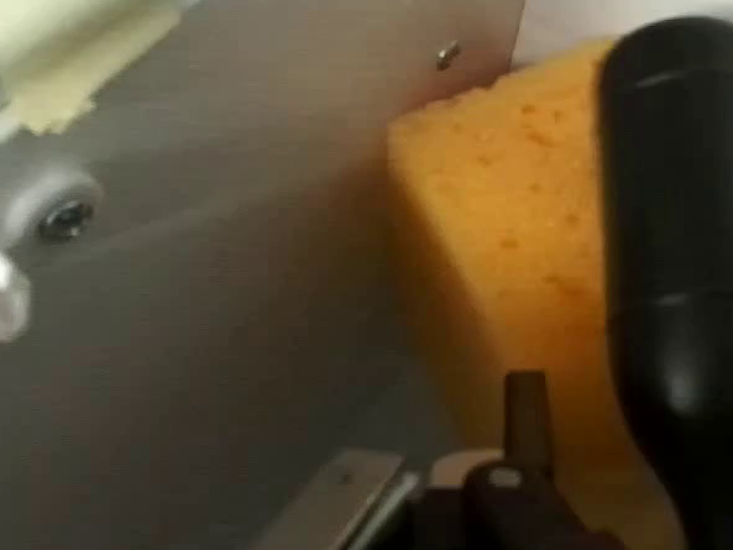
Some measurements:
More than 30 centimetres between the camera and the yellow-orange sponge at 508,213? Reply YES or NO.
NO
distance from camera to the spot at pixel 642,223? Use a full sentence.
The spot at pixel 642,223 has a depth from the camera of 15.6 centimetres.
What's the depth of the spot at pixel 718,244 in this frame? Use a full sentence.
Measured from the camera, the spot at pixel 718,244 is 14.8 centimetres away.
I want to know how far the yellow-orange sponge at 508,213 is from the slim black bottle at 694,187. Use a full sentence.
The yellow-orange sponge at 508,213 and the slim black bottle at 694,187 sit about 4.0 centimetres from each other.
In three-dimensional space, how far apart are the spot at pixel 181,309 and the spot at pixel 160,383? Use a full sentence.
The spot at pixel 181,309 and the spot at pixel 160,383 are 1.8 centimetres apart.
